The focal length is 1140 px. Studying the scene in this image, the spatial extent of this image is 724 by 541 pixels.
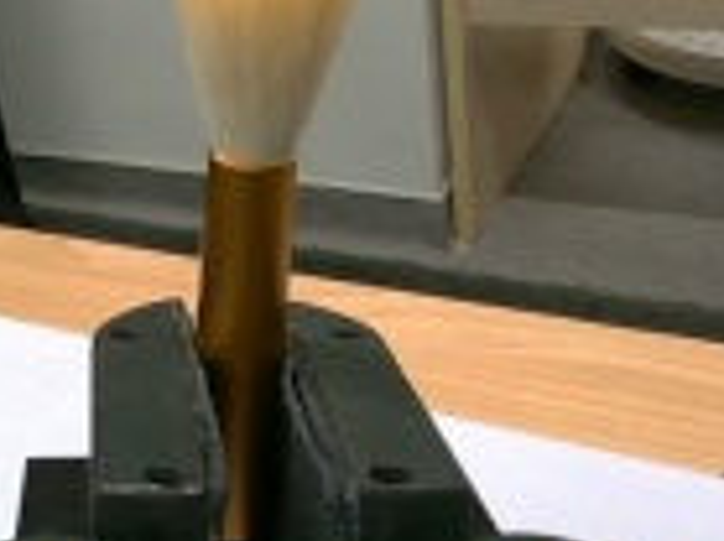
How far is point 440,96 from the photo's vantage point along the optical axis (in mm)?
1572

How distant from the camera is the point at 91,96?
1788 millimetres

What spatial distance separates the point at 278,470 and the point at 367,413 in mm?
13

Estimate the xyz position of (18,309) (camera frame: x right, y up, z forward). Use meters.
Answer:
(-0.168, -0.019, 0.536)

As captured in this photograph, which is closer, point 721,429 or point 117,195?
point 721,429

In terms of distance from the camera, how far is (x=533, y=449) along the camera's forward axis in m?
0.398

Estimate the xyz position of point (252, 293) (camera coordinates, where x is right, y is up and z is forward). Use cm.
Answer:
(-0.9, -0.2, 9.6)

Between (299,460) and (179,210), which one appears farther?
(179,210)

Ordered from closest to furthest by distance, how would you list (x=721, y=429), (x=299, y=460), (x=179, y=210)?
(x=299, y=460), (x=721, y=429), (x=179, y=210)

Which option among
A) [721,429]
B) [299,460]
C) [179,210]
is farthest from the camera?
[179,210]

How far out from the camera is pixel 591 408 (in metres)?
0.443

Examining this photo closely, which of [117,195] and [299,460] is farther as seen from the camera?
[117,195]

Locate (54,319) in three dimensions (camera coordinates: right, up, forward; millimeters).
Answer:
(-146, -23, 524)

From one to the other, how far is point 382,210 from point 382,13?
29.2cm

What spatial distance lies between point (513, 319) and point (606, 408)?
0.065m

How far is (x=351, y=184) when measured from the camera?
1.695m

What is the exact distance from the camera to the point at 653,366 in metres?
0.460

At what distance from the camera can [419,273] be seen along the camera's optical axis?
63.58 inches

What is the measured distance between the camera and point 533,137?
1.890m

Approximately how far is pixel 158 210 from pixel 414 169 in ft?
1.426

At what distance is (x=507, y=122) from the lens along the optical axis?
174.2 centimetres

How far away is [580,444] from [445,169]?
121.7 cm
